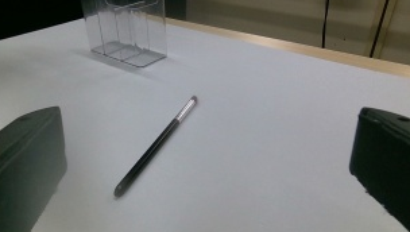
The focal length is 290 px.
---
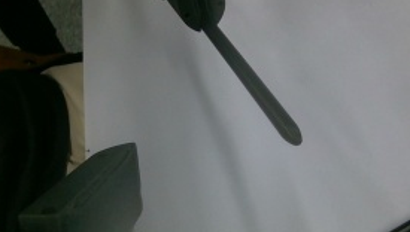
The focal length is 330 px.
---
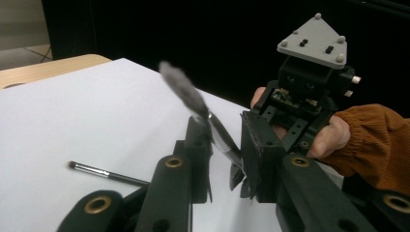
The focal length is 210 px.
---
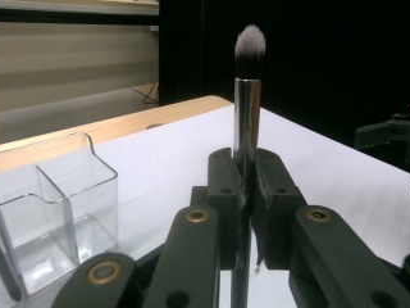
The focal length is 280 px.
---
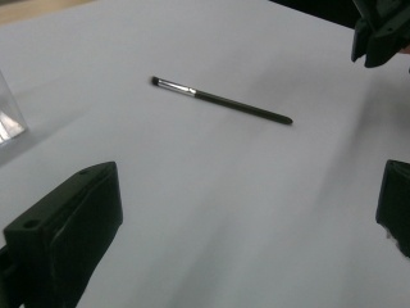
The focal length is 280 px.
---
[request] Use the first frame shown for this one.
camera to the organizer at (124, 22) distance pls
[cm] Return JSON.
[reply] {"answer_cm": 38.2}
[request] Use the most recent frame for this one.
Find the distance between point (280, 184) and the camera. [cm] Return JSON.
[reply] {"answer_cm": 22.3}
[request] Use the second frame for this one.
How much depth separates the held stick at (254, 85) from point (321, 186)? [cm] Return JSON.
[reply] {"answer_cm": 5.4}
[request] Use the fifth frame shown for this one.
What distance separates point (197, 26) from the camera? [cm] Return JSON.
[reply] {"answer_cm": 40.1}
